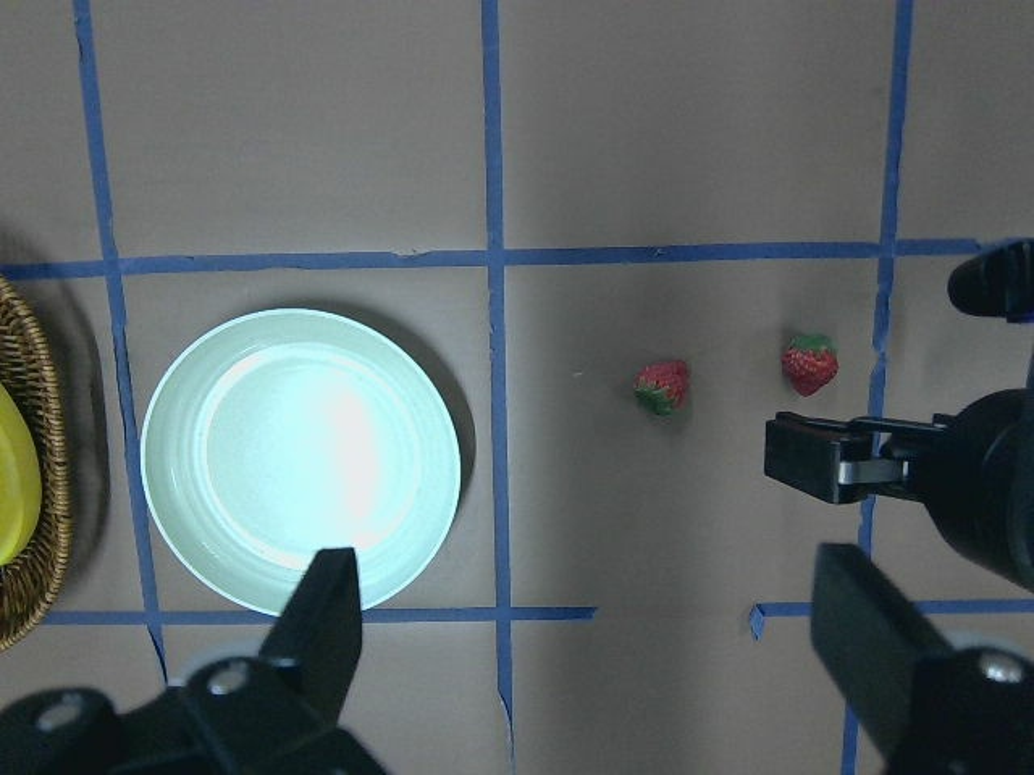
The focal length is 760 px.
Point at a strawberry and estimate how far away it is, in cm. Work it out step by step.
Location: (810, 364)
Endpoints: (794, 337), (825, 384)
Span in the image = sqrt((825 - 794)**2 + (384 - 337)**2) = 56 px
Physical span ~ 3.3 cm
Depth = focal length * physical span / span in the image = 760 * 3.3 / 56 = 44.8 cm
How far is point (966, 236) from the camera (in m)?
0.46
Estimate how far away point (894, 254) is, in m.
0.46
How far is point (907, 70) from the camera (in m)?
0.44
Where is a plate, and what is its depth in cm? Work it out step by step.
Location: (299, 436)
Endpoints: (143, 471), (457, 448)
Span in the image = sqrt((457 - 143)**2 + (471 - 448)**2) = 315 px
Physical span ~ 19.5 cm
Depth = focal length * physical span / span in the image = 760 * 19.5 / 315 = 47.0 cm
